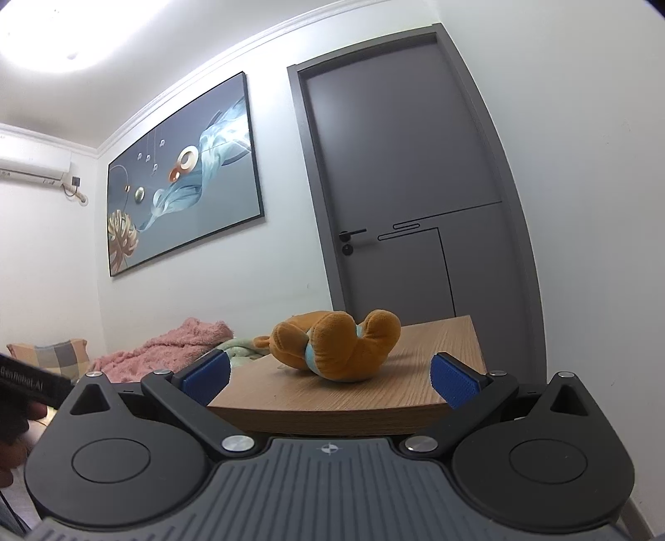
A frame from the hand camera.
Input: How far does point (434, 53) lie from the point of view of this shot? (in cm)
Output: Maybe 128.6 cm.
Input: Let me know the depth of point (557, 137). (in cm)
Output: Somewhere near 97.0 cm.
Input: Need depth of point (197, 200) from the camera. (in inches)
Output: Maybe 65.8 in.
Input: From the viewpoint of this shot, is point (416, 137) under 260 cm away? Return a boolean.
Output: true
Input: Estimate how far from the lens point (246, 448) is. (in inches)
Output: Somewhere near 2.2 in.
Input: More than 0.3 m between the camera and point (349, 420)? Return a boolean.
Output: false
